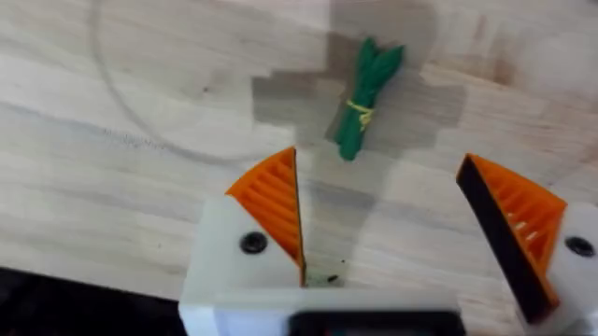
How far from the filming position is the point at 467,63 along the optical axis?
259mm

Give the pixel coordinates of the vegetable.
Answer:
[366, 96]
